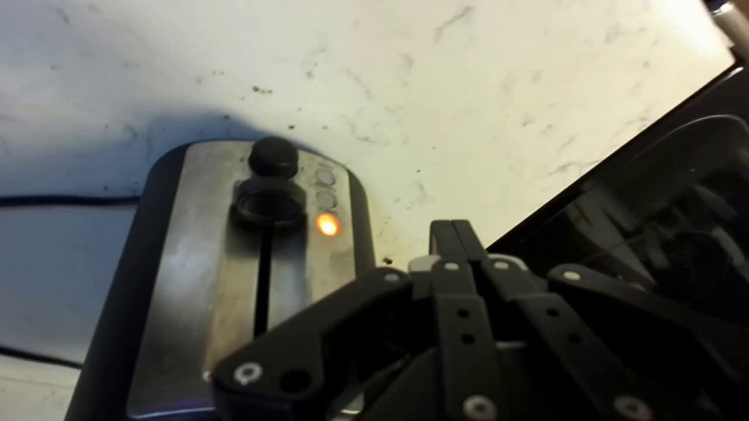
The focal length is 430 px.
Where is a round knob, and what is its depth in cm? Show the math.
Pixel: (274, 157)
Opposite edges: (250, 154), (298, 160)
Apparent size = √((298 - 250)² + (160 - 154)²) = 48 px
Physical size ≈ 2.8 cm
Depth = focal length · physical size / apparent size = 430 · 2.8 / 48 = 25.1 cm
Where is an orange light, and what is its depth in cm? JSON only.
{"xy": [328, 224], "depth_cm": 25.5}
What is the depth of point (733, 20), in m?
0.282
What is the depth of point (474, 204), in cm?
36.5
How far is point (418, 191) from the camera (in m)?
0.345
